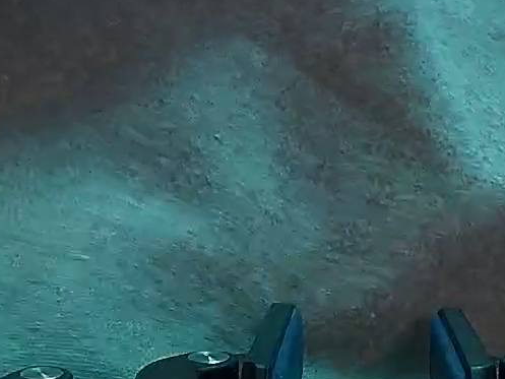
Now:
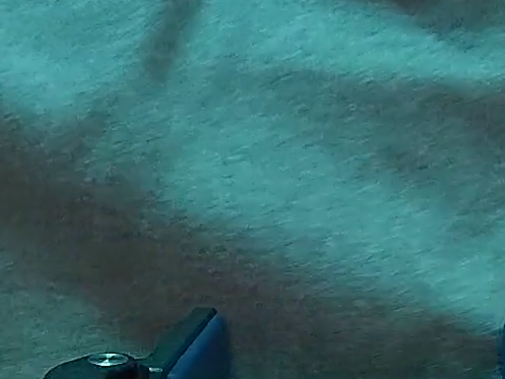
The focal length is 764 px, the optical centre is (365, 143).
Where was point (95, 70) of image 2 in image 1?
out of view
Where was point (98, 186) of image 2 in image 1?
out of view
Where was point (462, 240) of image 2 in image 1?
out of view
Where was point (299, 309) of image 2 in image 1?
out of view
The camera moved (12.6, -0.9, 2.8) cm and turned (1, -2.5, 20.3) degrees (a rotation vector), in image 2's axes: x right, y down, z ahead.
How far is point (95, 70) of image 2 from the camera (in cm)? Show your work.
Same point in image 1: out of view, so can't triangulate
Depth ≈ 19.8 cm
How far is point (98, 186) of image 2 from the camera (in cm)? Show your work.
Same point in image 1: out of view, so can't triangulate
Depth ≈ 17.4 cm
